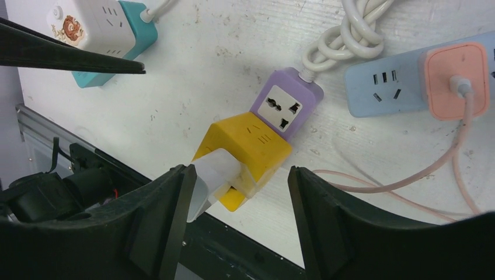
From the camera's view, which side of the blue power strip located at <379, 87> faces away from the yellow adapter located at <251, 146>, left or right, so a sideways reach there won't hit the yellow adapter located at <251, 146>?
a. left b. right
b. right
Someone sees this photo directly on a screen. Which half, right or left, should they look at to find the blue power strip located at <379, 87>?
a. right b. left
a. right
